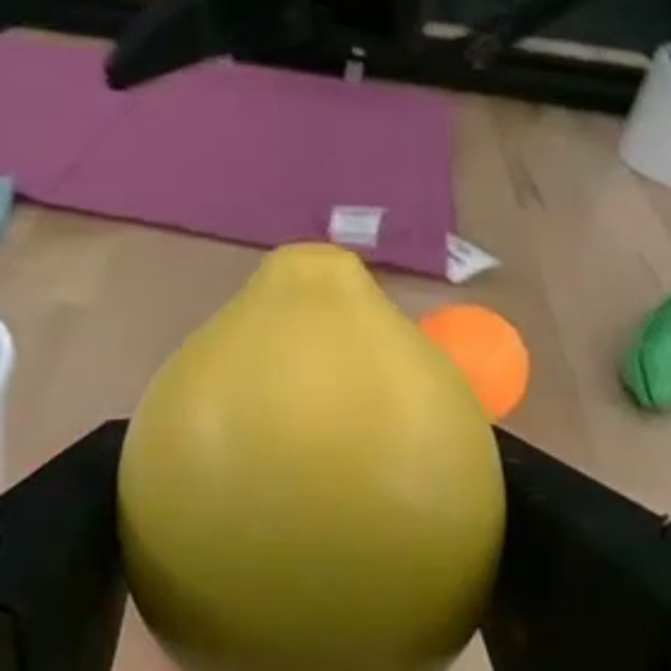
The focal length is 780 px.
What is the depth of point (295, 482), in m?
0.066
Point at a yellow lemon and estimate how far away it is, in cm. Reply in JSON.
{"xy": [310, 490], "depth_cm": 6.6}
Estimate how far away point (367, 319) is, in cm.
7.4
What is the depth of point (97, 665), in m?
0.087
